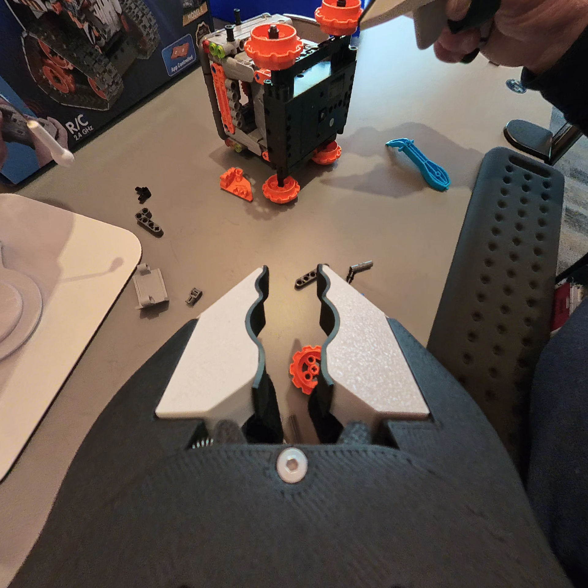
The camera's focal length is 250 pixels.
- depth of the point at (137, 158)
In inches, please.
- Approximately 11.0 inches
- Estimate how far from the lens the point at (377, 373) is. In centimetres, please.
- Approximately 7.2 centimetres
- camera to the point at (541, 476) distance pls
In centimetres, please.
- Approximately 17.8 centimetres
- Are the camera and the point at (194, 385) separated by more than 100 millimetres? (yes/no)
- No
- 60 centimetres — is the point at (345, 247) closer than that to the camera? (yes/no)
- Yes
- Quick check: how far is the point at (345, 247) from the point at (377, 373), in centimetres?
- Approximately 20.8 centimetres
